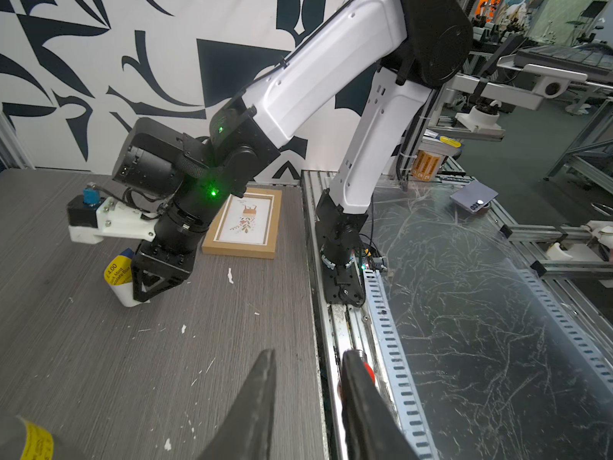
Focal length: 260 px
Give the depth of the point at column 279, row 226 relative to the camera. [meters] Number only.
0.601
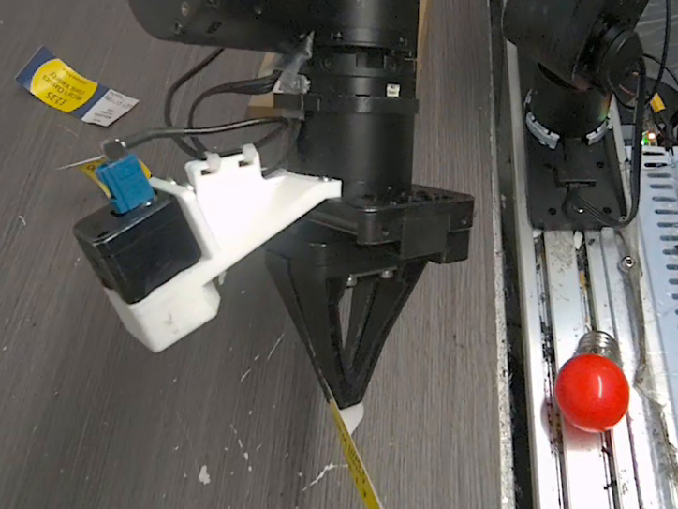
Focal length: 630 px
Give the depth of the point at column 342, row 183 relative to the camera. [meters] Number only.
0.264
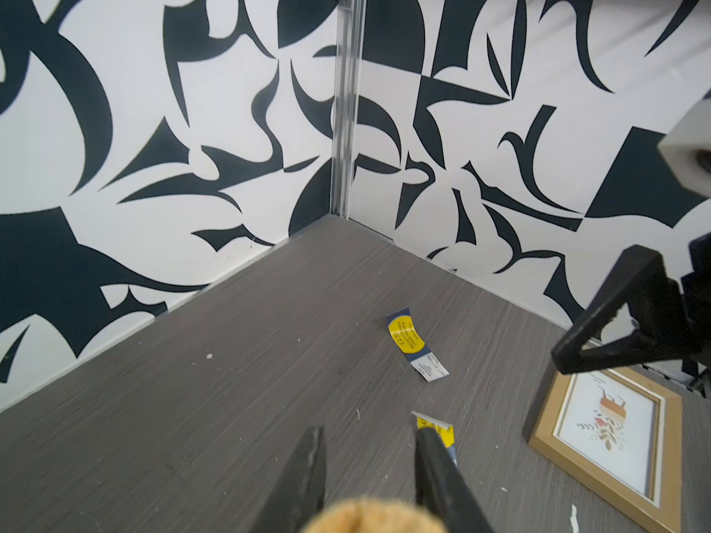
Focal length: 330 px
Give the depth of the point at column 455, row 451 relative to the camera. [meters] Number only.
0.388
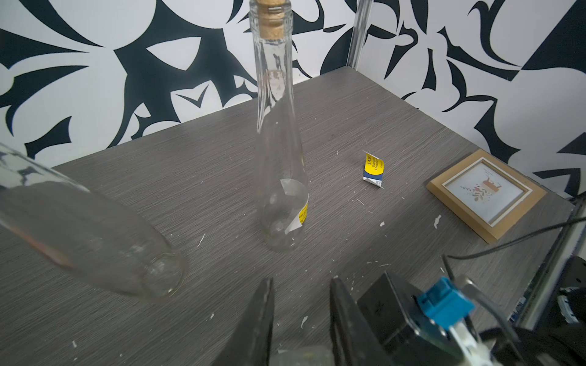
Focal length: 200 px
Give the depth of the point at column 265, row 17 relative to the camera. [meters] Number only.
0.129
